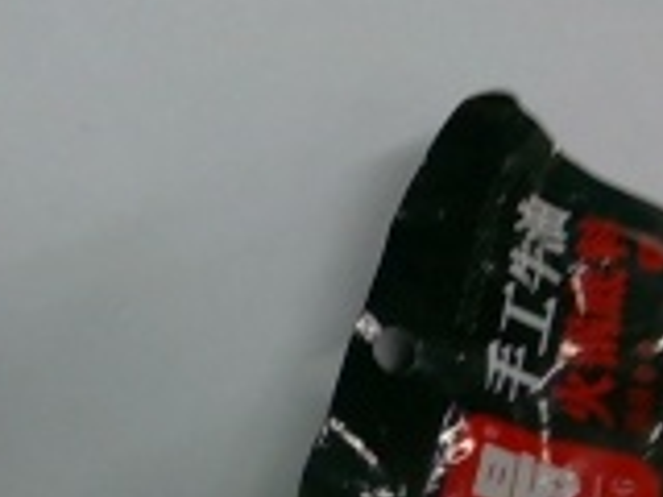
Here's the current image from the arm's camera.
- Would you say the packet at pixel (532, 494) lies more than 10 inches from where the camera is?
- nope
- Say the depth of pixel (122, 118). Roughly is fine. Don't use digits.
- seven inches
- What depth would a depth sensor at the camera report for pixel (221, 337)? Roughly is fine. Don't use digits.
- six inches
